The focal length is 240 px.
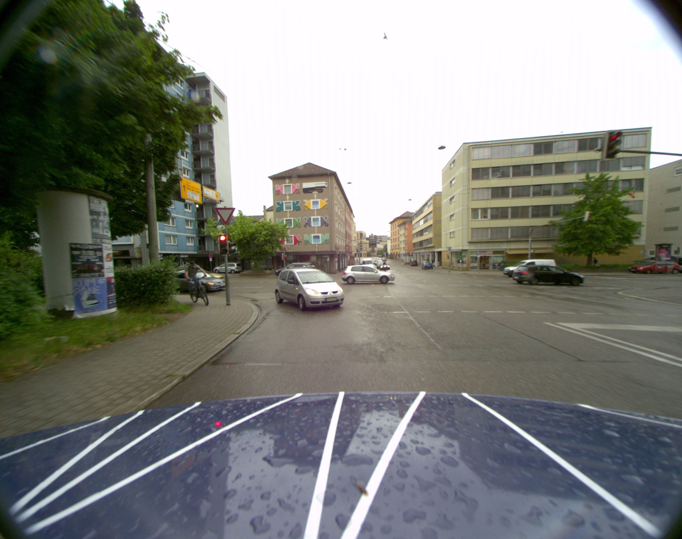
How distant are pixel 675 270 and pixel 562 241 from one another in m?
10.7

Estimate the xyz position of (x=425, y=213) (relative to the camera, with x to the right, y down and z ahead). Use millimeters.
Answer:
(21219, -14839, 60909)

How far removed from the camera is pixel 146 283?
7.87 meters

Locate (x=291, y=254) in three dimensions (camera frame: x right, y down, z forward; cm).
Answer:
(-800, -275, 3793)

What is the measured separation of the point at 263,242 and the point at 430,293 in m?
23.8

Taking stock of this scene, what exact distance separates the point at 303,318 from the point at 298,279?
185cm

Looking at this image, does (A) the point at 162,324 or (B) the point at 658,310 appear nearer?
(A) the point at 162,324

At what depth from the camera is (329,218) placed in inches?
1515

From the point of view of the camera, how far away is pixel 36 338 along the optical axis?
426cm

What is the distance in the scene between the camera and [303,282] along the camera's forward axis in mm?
11332

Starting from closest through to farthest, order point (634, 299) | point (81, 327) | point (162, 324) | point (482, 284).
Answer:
point (81, 327)
point (162, 324)
point (634, 299)
point (482, 284)

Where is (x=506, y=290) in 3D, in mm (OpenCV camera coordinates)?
(9815, 1105, 14364)

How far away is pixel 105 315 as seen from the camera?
6202mm

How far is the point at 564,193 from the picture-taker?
114 ft

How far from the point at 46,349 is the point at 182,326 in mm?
2734

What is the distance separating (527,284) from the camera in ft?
55.9

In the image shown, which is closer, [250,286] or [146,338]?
[146,338]

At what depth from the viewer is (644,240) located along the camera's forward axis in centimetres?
3843

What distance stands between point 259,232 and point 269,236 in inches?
61.5

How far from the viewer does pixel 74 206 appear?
223 inches

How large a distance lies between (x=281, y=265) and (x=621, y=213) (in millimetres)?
45754

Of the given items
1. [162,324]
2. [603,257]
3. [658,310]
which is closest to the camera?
[162,324]

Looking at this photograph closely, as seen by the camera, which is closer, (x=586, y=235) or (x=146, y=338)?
(x=146, y=338)
